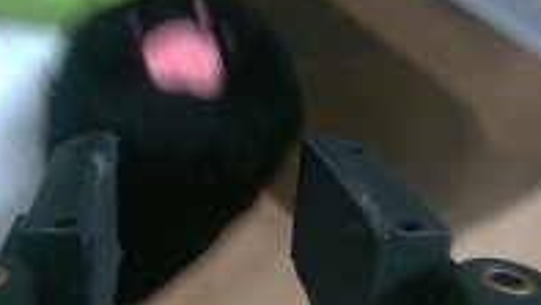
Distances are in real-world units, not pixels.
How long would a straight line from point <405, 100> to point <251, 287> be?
My estimate is 8.6 centimetres.
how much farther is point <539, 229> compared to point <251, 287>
7.4 centimetres behind.
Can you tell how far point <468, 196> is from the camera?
19.8 centimetres or so.
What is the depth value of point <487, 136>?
Its depth is about 17.6 centimetres.
